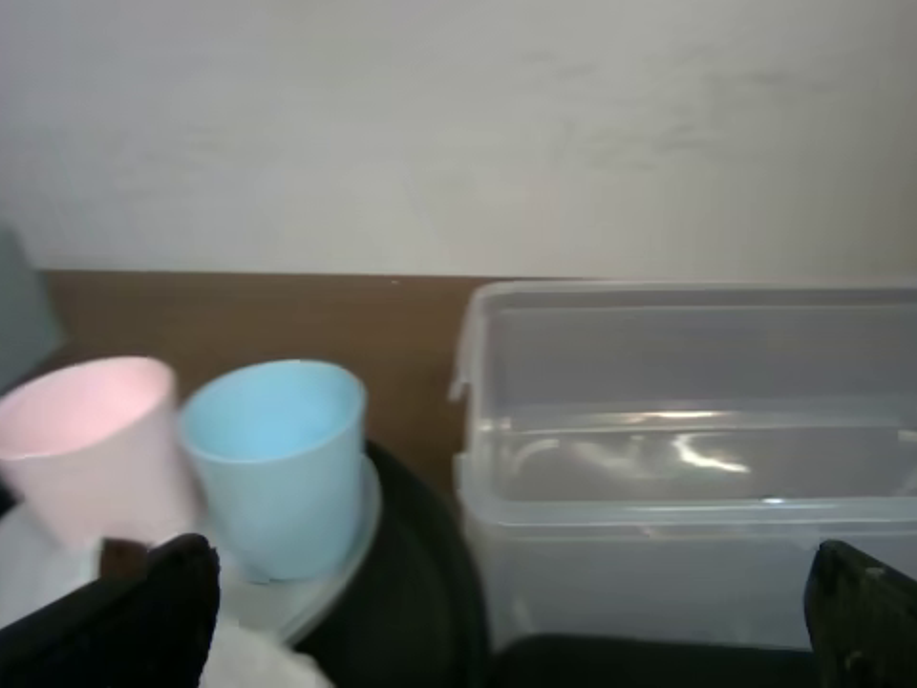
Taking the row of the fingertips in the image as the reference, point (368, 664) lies below it.
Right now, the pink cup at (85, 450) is 234 millimeters from the gripper tips.
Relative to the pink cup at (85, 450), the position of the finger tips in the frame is lower.
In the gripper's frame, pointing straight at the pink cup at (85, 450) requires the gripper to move down.
